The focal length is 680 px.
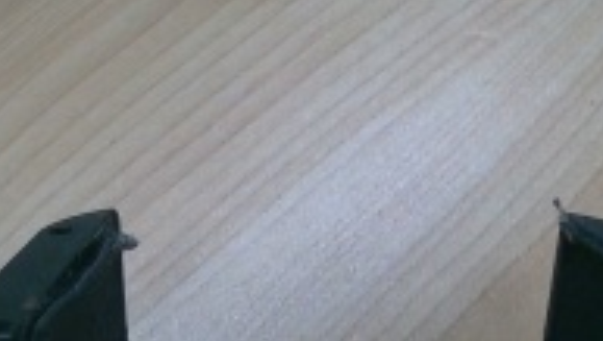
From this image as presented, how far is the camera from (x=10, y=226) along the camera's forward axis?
0.148m

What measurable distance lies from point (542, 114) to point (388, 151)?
0.117 feet

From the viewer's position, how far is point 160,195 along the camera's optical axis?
0.150 meters

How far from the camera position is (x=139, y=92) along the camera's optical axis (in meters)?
0.168

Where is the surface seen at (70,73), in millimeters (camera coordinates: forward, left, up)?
(174, 59, 25)

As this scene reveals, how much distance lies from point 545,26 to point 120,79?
4.17 inches

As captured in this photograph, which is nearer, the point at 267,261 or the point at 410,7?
the point at 267,261

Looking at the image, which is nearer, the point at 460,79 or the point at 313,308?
the point at 313,308

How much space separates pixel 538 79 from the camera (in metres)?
0.161

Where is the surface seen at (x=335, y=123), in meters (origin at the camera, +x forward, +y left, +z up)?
(0.158, -0.008, 0.011)

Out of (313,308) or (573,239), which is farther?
(313,308)

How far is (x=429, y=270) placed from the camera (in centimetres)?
13.5

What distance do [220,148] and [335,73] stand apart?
34mm

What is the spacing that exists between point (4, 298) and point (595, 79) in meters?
0.138

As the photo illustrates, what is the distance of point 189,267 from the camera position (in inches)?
5.45

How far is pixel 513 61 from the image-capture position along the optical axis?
165mm

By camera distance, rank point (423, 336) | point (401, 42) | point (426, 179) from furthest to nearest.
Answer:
point (401, 42) > point (426, 179) > point (423, 336)

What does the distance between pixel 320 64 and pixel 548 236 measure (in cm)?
6.8

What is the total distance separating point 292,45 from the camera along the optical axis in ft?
0.570

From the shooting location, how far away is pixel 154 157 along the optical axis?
15.6 cm

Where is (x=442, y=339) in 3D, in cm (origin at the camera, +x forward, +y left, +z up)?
(12.6, -2.6, -3.2)

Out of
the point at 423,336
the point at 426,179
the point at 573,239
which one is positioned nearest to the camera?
the point at 573,239

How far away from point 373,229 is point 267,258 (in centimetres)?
2.3
